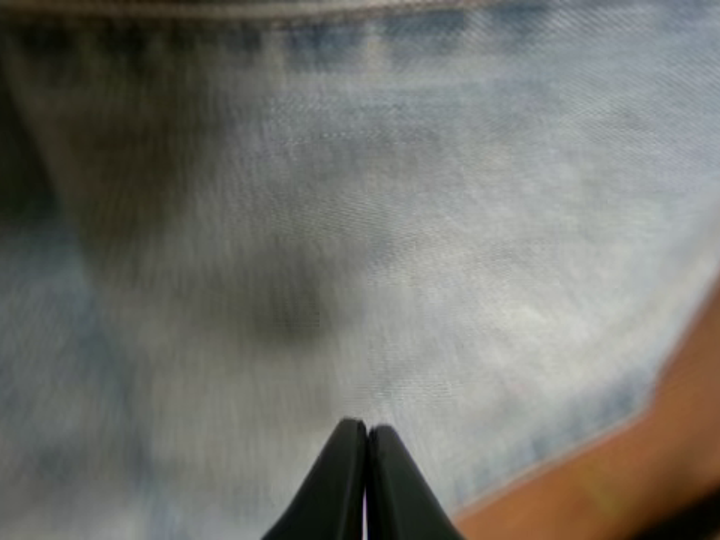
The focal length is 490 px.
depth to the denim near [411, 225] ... 119 mm
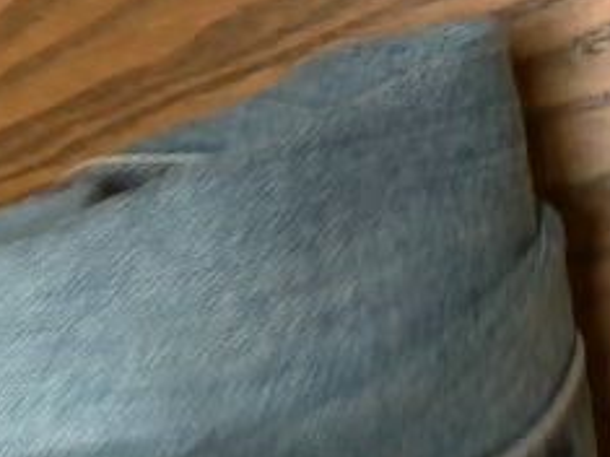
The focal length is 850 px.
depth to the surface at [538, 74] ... 131 mm
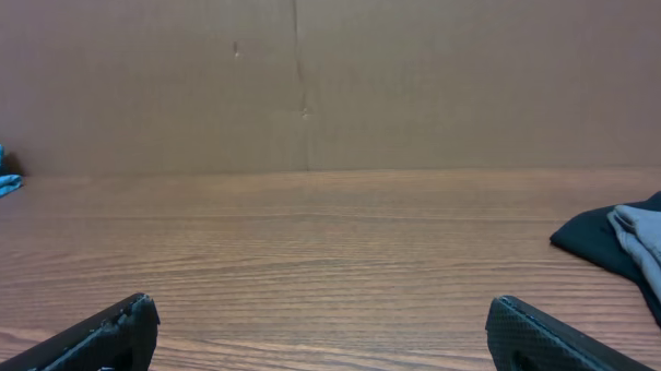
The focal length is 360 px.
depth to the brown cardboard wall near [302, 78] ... 574 mm
